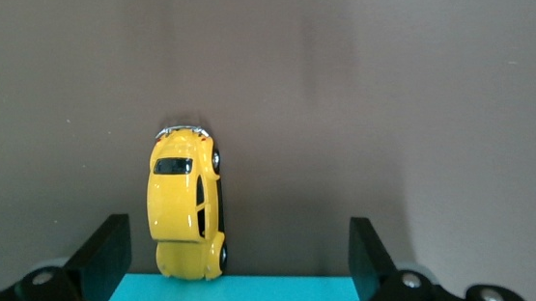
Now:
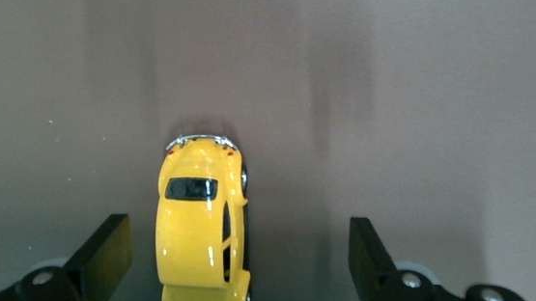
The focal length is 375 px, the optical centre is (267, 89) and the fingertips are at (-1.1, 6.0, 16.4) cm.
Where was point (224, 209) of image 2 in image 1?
[197, 181]
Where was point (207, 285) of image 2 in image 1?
[187, 238]
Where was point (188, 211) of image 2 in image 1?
[170, 183]
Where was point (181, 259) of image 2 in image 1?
[166, 220]
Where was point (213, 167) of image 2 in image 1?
[190, 149]
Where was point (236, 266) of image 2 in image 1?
[210, 227]
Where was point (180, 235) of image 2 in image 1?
[164, 201]
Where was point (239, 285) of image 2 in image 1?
[215, 242]
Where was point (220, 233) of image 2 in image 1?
[194, 199]
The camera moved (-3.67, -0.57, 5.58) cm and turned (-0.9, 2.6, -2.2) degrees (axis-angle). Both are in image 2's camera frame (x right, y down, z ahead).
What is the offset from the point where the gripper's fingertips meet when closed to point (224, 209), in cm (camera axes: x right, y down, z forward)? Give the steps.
In image 1: (197, 181)
Lens distortion: small
Corrected for the turn = (197, 181) rotated by (0.9, -2.6, 2.2) degrees = (176, 173)
Disparity in x = 176 - 224 = -48 px
Pixels from centre = 176 - 267 = -91 px
Depth = (focal length × move right - pixels from centre × move ahead) / disparity = (375 × (-3.67) - (-91) × 5.58) / (-48) = (-1376.25 - (-507.78)) / (-48) = -868.47 / (-48) = 18.1 cm
Right of the camera = (x - centre x) × depth / focal length = (224 - 267) × 18.1 / 375 = -2.1 cm
Down from the camera = (y - centre y) × depth / focal length = (209 - 89) × 18.1 / 375 = 5.8 cm
Offset = (right, down, depth) - fingertips = (-2.1, 5.8, 18.1) - (-1.1, 6.0, 16.4) = (-1.0, -0.2, 1.7) cm
If I closed now, would that point be between the fingertips? no
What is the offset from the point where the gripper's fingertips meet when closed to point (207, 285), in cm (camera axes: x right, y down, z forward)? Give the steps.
In image 1: (187, 238)
Lens distortion: small
Corrected for the turn = (187, 238) rotated by (0.9, -2.6, 2.2) degrees = (164, 229)
Disparity in y = 229 - 285 = -56 px
Pixels from centre = 229 - 89 = 140 px
Depth = (focal length × move down - pixels from centre × move ahead) / disparity = (375 × (-0.57) - 140 × 5.58) / (-56) = (-213.75 - 781.2) / (-56) = -994.95 / (-56) = 17.8 cm
Right of the camera = (x - centre x) × depth / focal length = (207 - 267) × 17.8 / 375 = -2.8 cm
Down from the camera = (y - centre y) × depth / focal length = (285 - 89) × 17.8 / 375 = 9.3 cm
Offset = (right, down, depth) - fingertips = (-2.8, 9.3, 17.8) - (-1.1, 6.0, 16.4) = (-1.7, 3.3, 1.4) cm
If I closed now, would that point be between the fingertips? no
